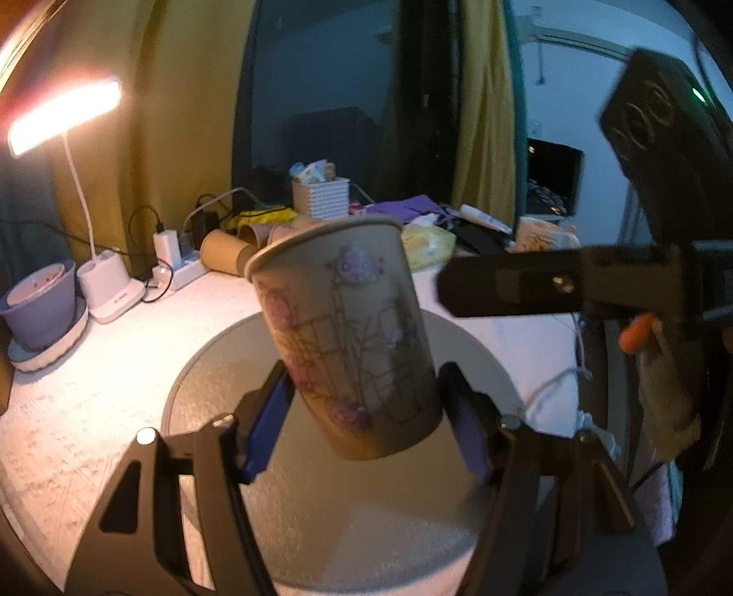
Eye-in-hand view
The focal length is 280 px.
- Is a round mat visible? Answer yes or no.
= yes
